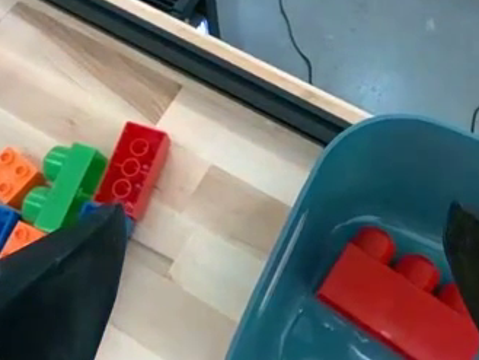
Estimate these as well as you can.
Operator: Fill the blank with right or left so the sentence is correct for the camera view: 'The gripper is not to the ___ of the green block @ (73, 163).'
Robot: Left.
Operator: Swiping the green block @ (73, 163) toward the gripper: left or right, from the camera's view?
Robot: Right.
